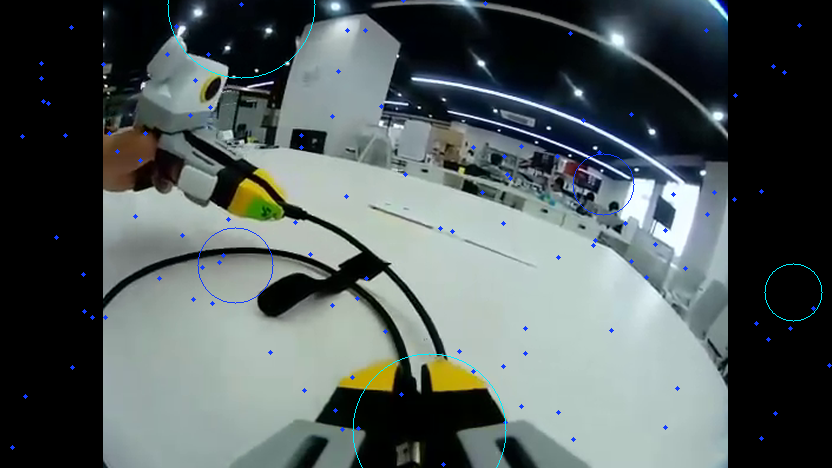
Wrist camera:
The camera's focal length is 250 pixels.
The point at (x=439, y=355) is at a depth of 13 centimetres.
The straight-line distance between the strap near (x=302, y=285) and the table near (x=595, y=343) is 27 centimetres.
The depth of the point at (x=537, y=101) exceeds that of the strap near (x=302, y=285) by 375 centimetres.
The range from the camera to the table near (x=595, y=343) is 18 centimetres.
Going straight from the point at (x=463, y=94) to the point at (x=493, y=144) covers 133 centimetres.
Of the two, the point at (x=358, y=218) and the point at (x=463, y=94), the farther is the point at (x=463, y=94).
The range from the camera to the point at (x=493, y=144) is 523 centimetres.
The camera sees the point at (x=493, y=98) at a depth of 460 centimetres.
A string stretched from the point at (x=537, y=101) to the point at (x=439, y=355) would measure 516 centimetres.
